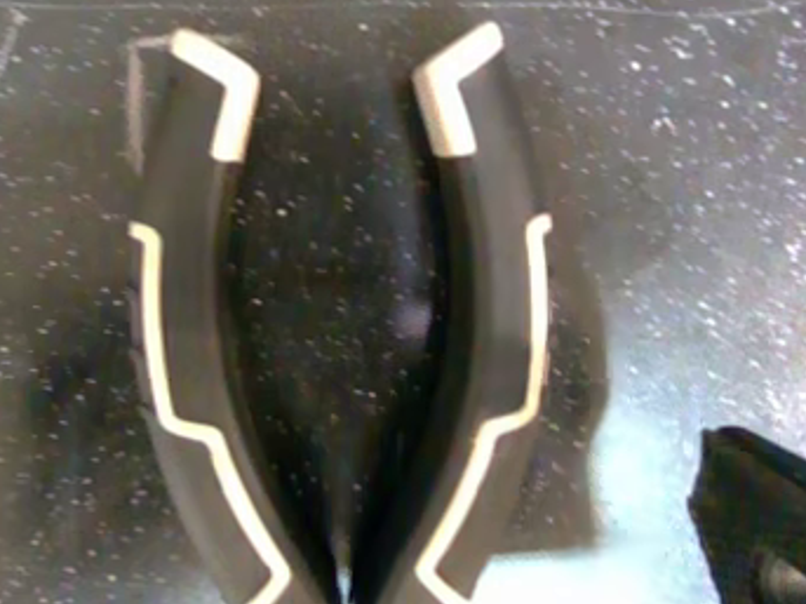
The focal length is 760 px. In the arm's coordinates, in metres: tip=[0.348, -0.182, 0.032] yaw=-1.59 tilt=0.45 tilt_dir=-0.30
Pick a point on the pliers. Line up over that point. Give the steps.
Pliers: pixel (200, 318)
Where the gripper would land: (303, 432)
Error right in the picture ≈ -0.014 m
Error up in the picture ≈ 0.021 m
Picture right, in the arm's axes = (cos(yaw), sin(yaw)) = (cos(-1.59), sin(-1.59)) = (-0.019, -1.000)
Picture up, in the arm's axes = (-sin(yaw), cos(yaw)) = (1.000, -0.019)
Move = error right × picture right + error up × picture up = -0.014 × (-0.019, -1.000) + 0.021 × (1.000, -0.019) = (0.021, 0.014) m
Target = tip + move = (0.348, -0.182) + (0.021, 0.014) = (0.369, -0.168) m
Length of the move = √(0.021² + 0.014²) = 0.025 m
Lined up before the move (within 0.02 m)? 0.025 ≥ 0.02, so no
